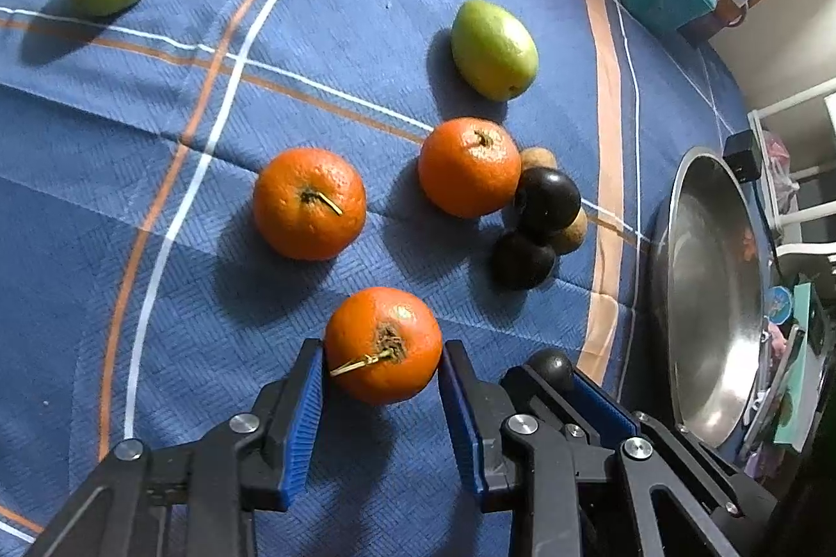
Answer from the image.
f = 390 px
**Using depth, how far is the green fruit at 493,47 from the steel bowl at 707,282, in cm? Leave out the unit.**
27.1

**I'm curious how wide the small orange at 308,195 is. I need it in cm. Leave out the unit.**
3.5

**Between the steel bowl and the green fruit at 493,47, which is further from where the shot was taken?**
steel bowl

